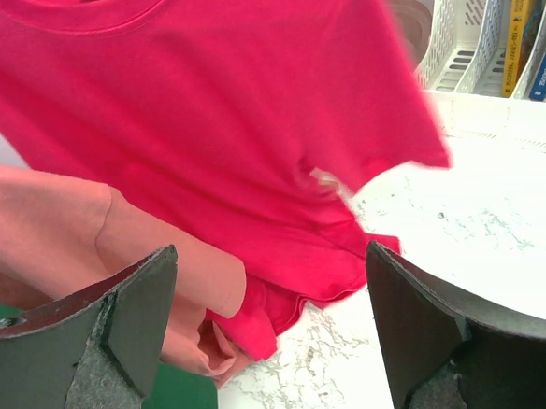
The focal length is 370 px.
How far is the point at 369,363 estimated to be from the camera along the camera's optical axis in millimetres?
456

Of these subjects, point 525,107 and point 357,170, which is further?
point 525,107

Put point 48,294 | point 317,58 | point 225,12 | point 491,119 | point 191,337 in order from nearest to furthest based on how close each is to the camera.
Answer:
point 48,294, point 225,12, point 317,58, point 191,337, point 491,119

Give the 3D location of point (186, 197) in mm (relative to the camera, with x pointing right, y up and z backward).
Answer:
(-103, 8, -437)

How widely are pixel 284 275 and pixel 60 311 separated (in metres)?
0.450

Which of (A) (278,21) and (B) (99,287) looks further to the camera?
(A) (278,21)

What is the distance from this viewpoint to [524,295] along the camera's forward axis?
0.445m

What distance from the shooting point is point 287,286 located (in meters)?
0.517

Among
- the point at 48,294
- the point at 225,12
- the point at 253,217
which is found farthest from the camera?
the point at 253,217

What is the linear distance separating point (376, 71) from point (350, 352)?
13.73 inches

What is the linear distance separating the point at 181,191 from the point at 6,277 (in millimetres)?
217

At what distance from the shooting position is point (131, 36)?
0.966 feet

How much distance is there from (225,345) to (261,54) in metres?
0.337

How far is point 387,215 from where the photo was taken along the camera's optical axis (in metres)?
0.581

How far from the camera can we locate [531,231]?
490 millimetres

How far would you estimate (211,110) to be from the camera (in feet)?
1.179

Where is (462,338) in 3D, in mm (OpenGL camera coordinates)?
(37, -27, -71)

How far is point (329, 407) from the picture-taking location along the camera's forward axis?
441mm

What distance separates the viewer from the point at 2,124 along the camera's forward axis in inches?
13.96

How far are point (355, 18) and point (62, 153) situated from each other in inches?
12.28

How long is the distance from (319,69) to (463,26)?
1.886 feet

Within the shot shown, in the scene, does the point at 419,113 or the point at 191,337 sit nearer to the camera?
the point at 419,113

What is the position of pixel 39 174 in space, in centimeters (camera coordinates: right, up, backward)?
(-14.3, 1.9, -22.3)
